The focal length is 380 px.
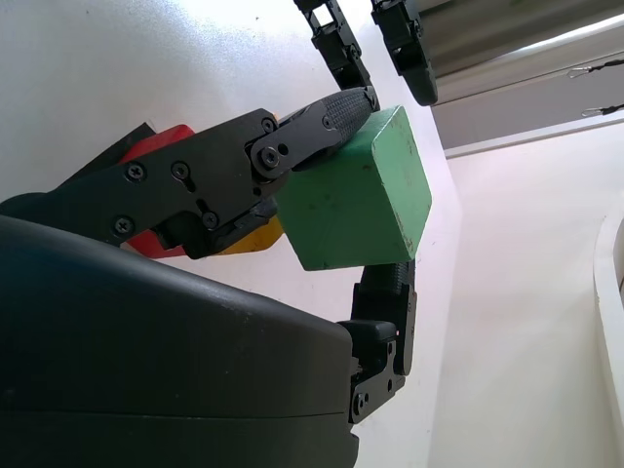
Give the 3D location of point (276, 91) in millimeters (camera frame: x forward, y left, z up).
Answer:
(335, 38, 126)

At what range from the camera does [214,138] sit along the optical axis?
0.089 metres

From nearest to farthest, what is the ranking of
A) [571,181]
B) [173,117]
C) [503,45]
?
[173,117] < [571,181] < [503,45]

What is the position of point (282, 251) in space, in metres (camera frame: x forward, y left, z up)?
(0.329, 0.033, -0.014)

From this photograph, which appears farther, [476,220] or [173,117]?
[476,220]

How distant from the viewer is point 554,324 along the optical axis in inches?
25.49

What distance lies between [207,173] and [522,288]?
0.757 metres

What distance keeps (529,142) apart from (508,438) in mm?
704

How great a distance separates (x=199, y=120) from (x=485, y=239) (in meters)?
0.720

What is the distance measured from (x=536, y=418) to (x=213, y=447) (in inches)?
25.45

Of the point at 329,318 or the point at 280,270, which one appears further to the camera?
the point at 329,318

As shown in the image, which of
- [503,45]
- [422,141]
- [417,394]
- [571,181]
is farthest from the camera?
[503,45]

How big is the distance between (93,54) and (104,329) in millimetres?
204

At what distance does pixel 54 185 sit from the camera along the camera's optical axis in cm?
17.9

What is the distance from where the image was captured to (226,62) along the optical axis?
28.5 centimetres

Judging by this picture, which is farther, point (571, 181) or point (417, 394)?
point (571, 181)

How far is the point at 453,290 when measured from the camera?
30.32 inches

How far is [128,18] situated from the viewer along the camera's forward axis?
21.8 cm

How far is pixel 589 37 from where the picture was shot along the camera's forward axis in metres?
1.374

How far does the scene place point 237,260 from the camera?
28.1cm

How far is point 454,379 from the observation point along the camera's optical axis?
2.117 feet

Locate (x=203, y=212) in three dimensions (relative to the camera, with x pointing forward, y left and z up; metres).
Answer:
(0.088, 0.027, 0.005)

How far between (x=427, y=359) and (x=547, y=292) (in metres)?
0.275
